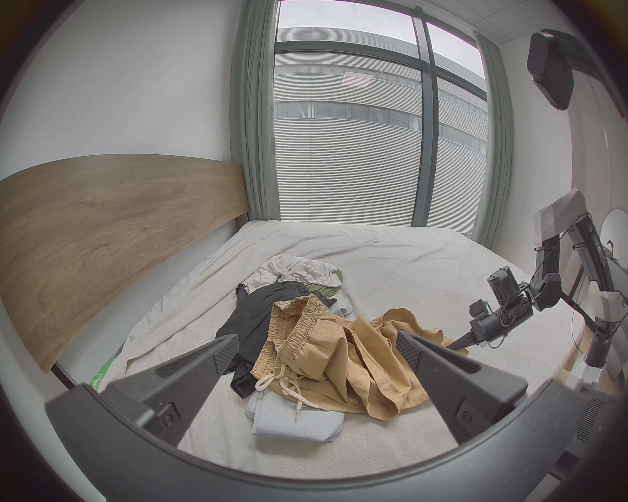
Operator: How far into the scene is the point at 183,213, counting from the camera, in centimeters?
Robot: approximately 60.8 cm
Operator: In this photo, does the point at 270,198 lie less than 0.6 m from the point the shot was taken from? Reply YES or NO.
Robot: NO
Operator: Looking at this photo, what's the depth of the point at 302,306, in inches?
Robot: approximately 14.2 in
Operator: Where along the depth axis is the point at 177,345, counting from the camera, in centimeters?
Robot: approximately 30.9 cm
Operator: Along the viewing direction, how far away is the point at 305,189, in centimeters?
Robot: approximately 141.3 cm
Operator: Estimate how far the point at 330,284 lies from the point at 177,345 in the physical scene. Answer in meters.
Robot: approximately 0.486 m
